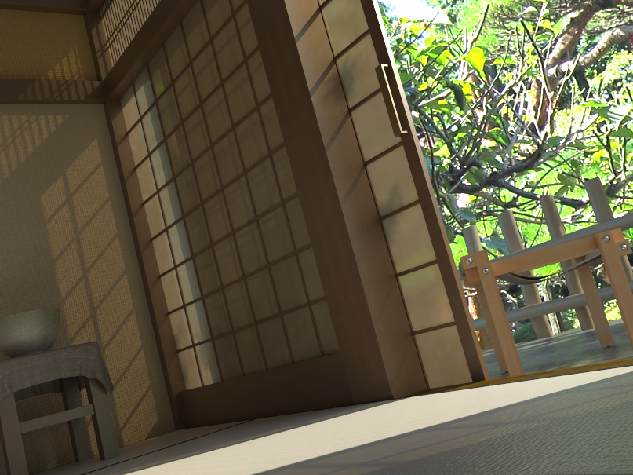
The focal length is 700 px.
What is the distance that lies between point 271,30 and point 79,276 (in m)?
2.11

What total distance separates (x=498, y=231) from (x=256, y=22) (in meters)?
5.98

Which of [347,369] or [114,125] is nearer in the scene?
[347,369]

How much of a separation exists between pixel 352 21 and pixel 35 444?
287 cm

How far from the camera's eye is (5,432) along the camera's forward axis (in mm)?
3245

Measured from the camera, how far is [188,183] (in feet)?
13.4

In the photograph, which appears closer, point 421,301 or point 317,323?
point 421,301

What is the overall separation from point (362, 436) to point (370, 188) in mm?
1317

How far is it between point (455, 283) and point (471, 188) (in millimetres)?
6225

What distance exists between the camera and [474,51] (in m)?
8.73

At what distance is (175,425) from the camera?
438 cm

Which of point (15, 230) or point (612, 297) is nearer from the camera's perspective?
point (15, 230)

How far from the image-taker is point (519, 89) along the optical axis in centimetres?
847

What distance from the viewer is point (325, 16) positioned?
311 centimetres

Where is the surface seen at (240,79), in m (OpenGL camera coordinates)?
(-0.39, 0.80, -3.51)

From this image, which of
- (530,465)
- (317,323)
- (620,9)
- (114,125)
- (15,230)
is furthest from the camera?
(620,9)

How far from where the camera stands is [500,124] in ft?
28.1

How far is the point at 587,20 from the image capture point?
318 inches

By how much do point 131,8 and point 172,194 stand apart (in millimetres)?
1241

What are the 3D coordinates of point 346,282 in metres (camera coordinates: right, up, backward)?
(0.12, -0.19, -2.89)

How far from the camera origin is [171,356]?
4427 millimetres

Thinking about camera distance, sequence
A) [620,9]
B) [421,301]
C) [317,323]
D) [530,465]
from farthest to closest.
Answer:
[620,9] → [317,323] → [421,301] → [530,465]

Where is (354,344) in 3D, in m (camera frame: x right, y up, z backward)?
(0.16, -0.44, -2.89)
